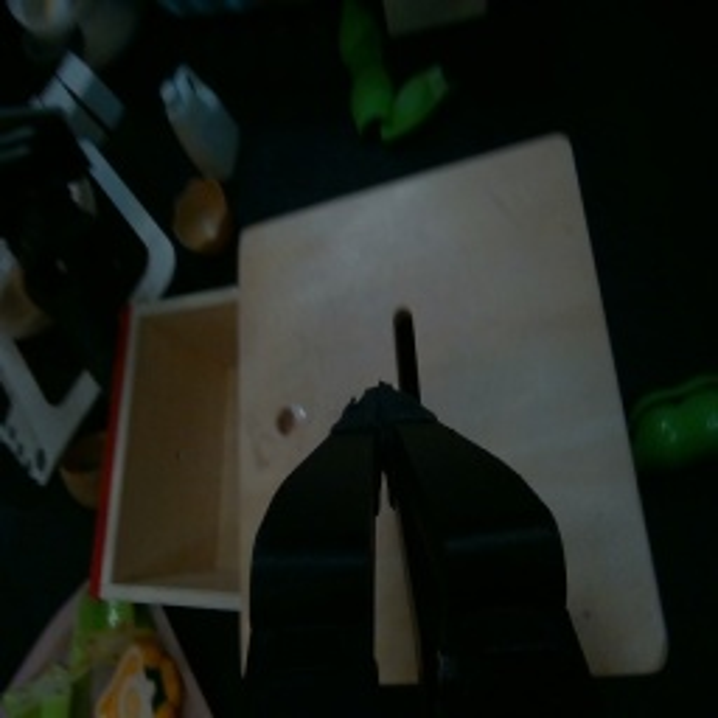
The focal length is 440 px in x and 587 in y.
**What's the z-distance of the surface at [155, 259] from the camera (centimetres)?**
32.0 cm

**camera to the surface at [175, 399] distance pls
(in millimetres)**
264 mm

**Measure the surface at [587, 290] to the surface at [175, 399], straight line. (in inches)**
8.8 in

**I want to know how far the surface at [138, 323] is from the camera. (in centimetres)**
24.2 cm

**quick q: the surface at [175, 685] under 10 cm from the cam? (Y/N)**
N

